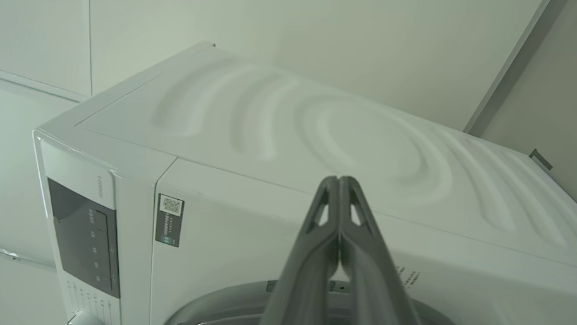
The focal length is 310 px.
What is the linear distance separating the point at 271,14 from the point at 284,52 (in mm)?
94

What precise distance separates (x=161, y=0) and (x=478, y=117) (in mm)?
939

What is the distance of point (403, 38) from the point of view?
0.804m

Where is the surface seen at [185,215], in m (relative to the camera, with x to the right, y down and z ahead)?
(-0.091, 0.047, 0.287)

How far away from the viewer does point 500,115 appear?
2.611 feet

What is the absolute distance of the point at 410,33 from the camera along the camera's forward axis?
796 millimetres

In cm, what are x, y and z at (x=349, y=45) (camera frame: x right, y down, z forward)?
(16.5, -31.4, 83.3)

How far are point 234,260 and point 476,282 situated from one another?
0.248 meters

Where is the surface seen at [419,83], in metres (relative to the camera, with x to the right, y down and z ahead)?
(0.370, -0.226, 0.850)

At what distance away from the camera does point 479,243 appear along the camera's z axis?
12.32 inches

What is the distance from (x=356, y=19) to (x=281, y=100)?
46.6 centimetres

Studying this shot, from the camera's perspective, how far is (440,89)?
0.849 metres

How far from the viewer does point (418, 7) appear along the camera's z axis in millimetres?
767

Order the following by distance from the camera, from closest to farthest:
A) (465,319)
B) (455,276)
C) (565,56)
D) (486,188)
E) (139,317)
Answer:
(455,276) → (465,319) → (139,317) → (486,188) → (565,56)

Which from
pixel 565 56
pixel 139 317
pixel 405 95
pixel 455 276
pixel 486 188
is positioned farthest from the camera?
pixel 405 95

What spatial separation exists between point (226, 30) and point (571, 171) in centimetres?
86.6

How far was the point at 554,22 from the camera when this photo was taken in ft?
2.309

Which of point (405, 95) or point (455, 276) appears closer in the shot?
point (455, 276)

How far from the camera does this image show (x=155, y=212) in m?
0.289

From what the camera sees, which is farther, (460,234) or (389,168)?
(389,168)

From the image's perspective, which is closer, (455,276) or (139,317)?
(455,276)

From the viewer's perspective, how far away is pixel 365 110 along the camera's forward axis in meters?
0.518

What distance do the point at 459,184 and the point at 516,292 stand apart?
155 millimetres
